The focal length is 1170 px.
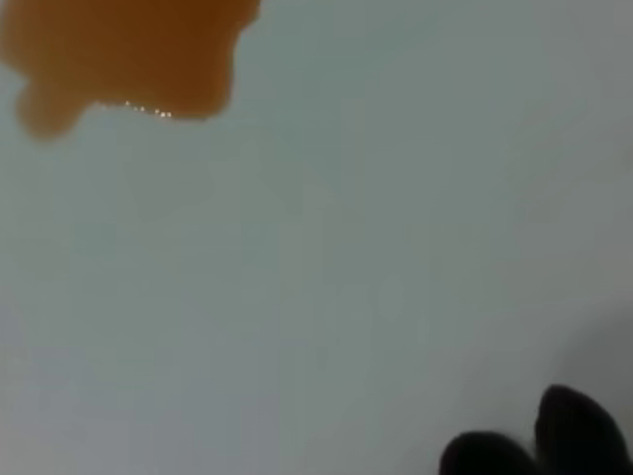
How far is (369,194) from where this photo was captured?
0.775 feet

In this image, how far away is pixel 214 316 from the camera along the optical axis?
0.753 feet

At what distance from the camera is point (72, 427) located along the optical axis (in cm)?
22.4

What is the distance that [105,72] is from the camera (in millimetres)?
241

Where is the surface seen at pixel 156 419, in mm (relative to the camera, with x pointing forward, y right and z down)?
(225, -31, 35)

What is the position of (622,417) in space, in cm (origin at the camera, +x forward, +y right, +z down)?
(22.7, 5.7, 3.4)

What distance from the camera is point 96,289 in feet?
0.756

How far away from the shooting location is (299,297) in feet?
0.757

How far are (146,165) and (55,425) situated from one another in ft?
0.178

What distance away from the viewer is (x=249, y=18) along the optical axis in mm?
245

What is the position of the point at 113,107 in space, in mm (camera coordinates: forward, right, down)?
(239, -42, -27)

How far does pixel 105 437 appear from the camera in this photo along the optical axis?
224mm

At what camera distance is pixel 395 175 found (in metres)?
0.237

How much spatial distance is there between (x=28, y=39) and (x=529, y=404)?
0.411ft

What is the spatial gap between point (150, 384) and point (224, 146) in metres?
0.050

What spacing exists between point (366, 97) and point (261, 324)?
52 millimetres

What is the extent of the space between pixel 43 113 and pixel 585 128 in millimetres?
110

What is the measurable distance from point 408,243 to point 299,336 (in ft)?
0.094
